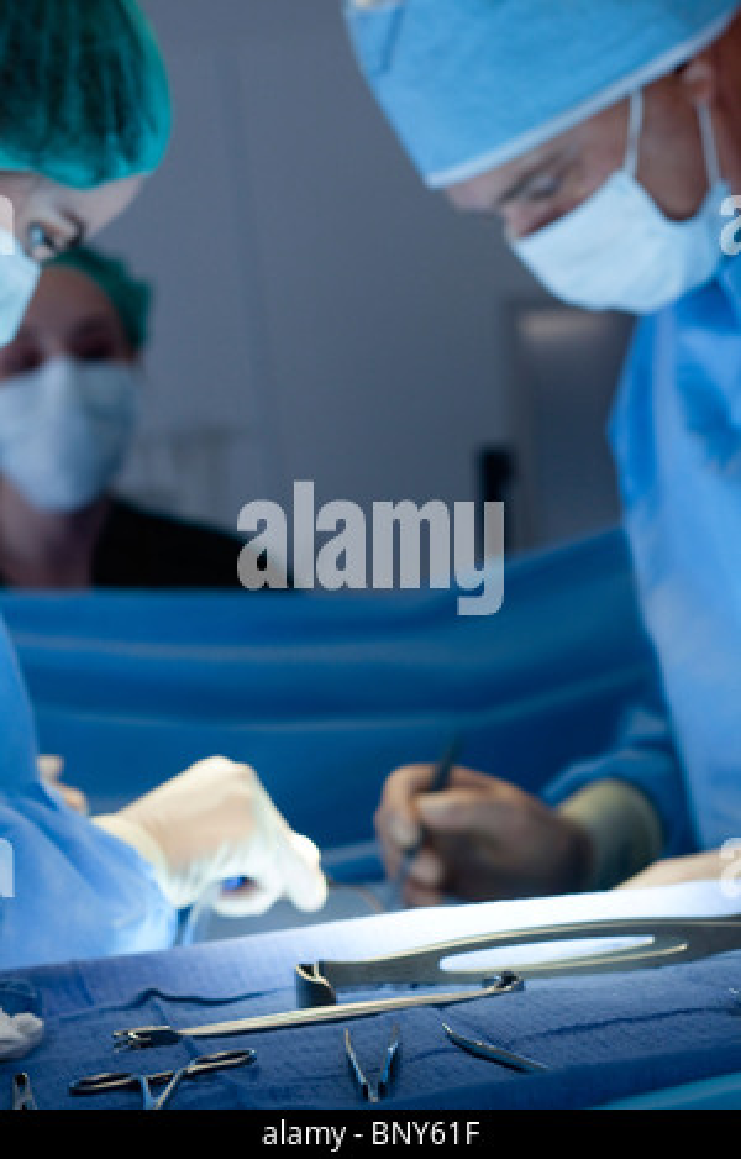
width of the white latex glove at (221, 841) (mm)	92
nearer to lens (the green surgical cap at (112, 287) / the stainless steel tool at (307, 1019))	stainless steel tool
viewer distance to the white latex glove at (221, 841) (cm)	119.7
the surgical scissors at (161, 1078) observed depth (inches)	36.1
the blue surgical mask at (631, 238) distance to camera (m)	1.317
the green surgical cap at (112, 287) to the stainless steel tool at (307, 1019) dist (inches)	41.6
